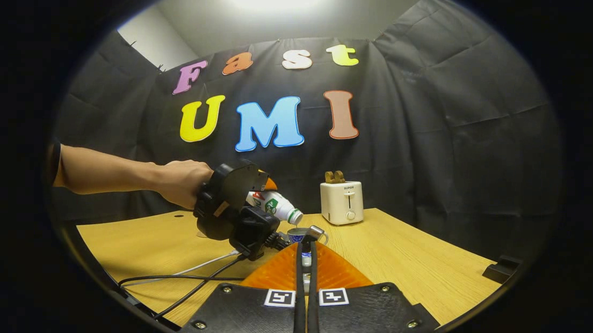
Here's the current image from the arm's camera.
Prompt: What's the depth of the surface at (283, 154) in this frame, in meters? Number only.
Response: 0.832

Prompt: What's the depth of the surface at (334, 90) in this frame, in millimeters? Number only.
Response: 848

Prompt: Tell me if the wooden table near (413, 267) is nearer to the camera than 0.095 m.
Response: no

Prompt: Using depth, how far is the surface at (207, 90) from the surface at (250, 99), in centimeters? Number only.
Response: 36.7

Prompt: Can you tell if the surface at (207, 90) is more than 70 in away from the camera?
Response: no

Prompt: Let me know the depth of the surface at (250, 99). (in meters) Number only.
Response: 0.892

